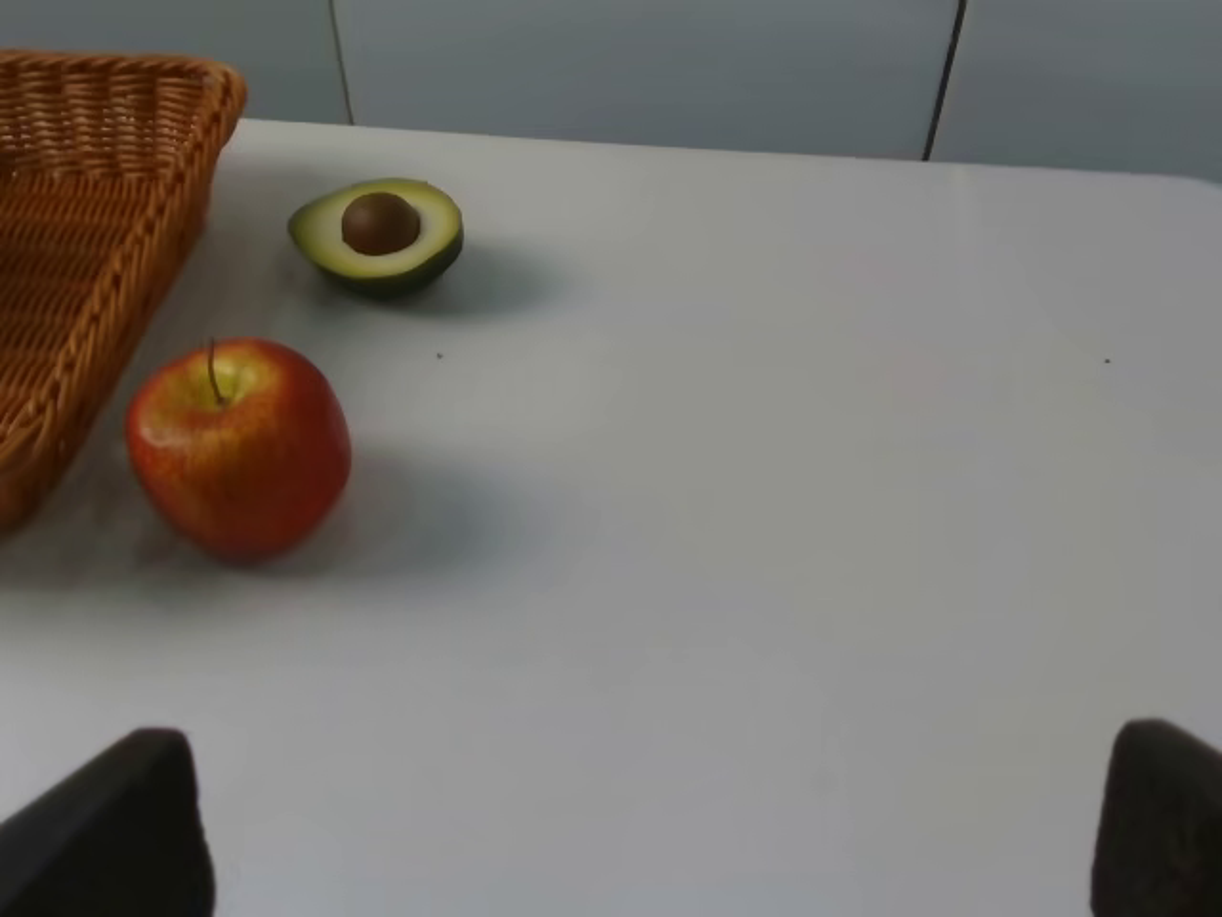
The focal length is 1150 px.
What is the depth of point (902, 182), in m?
0.642
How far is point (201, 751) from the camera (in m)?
0.407
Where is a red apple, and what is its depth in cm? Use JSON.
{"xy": [239, 449], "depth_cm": 41.6}
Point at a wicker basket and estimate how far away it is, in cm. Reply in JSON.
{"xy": [111, 142], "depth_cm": 60.9}
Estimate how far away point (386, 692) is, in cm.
42.4
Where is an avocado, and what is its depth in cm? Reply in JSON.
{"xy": [384, 237], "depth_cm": 54.7}
